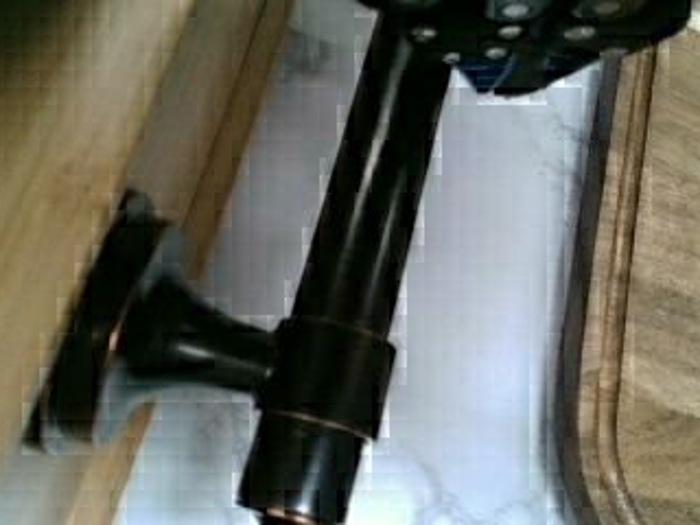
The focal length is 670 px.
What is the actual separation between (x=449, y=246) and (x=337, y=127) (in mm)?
60

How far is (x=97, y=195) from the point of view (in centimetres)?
9.1

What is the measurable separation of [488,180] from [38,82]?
0.19m

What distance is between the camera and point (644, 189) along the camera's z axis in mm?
250

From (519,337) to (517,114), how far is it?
9.1 cm

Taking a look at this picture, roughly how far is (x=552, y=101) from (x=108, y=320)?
0.697ft

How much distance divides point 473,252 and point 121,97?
0.546 feet

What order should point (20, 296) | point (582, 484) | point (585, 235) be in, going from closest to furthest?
point (20, 296), point (582, 484), point (585, 235)

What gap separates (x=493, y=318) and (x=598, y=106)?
103 mm

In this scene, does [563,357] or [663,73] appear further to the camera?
[663,73]

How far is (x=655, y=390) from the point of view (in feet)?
0.73

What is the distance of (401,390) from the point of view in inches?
8.71

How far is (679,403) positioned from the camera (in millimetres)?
222

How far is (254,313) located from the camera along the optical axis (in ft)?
0.72

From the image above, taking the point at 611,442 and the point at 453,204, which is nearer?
the point at 611,442

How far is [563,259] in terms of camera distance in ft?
0.81

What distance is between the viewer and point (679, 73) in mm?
273

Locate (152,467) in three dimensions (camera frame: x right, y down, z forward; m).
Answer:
(-0.059, 0.061, 0.202)

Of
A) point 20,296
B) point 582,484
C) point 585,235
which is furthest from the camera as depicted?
point 585,235

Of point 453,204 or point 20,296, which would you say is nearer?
point 20,296

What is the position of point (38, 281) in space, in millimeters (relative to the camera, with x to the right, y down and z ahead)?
(-39, 2, 86)

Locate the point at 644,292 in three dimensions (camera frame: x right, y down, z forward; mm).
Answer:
(102, 10, 235)

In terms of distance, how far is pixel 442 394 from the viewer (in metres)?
0.22
